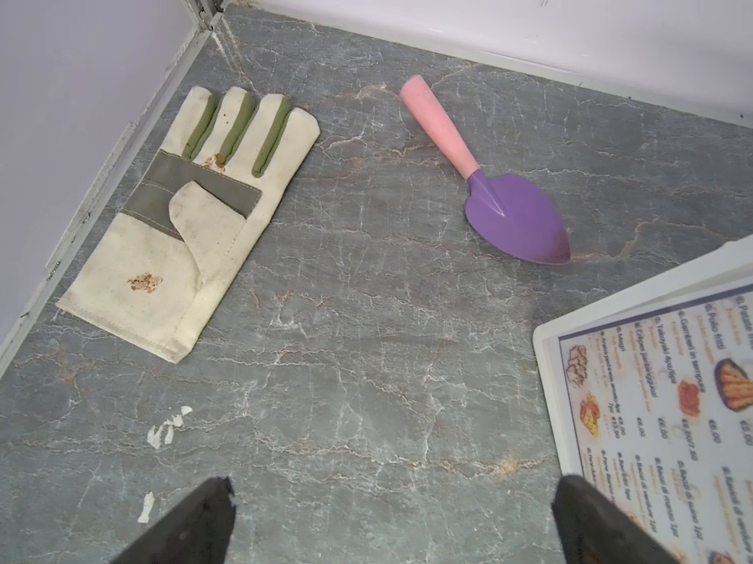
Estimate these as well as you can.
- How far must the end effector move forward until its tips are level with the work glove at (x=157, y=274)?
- About 0.226 metres.
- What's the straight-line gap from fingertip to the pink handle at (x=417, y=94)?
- I'd put it at 0.324 metres.
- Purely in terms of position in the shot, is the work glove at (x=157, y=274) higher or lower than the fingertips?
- The work glove at (x=157, y=274) is higher in the shot.
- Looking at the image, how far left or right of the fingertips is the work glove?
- Around 0.205 metres to the left.
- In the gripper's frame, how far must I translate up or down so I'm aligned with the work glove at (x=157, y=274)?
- Shift 0.031 metres down.
